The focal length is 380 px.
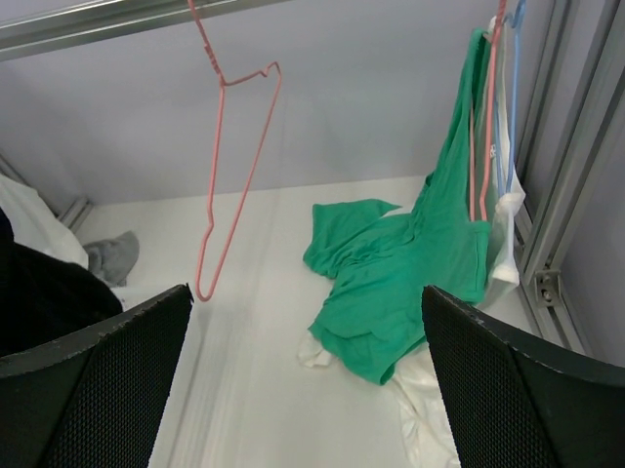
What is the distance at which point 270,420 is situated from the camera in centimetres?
56.4

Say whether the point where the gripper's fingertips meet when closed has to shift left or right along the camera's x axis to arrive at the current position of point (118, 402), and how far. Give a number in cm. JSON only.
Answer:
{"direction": "left", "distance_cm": 4.5}

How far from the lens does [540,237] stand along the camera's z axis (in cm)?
52.3

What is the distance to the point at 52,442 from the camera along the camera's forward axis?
0.235 feet

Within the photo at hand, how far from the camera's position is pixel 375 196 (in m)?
0.847

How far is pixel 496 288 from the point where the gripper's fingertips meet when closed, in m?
0.222

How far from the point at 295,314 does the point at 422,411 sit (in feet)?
0.870

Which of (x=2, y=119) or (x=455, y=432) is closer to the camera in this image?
(x=455, y=432)

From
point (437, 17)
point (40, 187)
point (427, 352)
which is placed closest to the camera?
point (427, 352)

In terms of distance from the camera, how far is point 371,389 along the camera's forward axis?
22.25 inches

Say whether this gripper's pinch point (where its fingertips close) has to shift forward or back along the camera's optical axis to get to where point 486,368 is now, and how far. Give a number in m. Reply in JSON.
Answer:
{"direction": "back", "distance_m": 0.052}

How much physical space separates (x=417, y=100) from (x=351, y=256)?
335 mm

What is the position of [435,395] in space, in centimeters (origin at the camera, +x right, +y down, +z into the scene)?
(16.4, 21.1, 50.7)

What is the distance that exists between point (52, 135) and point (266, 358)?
71.5 cm

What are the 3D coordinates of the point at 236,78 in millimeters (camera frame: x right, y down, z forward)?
(-144, -304, 727)

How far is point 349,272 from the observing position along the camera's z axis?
25.40 inches

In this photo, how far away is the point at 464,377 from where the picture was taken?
111 millimetres

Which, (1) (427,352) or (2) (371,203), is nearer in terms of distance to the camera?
(1) (427,352)

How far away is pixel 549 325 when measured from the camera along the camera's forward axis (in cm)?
54.3

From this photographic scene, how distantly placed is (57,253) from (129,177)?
258 mm

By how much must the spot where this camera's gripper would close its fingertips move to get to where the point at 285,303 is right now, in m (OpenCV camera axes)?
(-0.045, 0.101, 0.551)

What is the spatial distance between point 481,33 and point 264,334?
542mm

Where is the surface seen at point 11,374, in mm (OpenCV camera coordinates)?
(-52, 24, 65)

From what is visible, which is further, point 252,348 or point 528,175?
point 528,175

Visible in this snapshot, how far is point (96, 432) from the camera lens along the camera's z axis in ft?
0.282

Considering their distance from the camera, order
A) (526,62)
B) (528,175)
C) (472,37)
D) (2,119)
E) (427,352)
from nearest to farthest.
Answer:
(472,37), (427,352), (526,62), (528,175), (2,119)
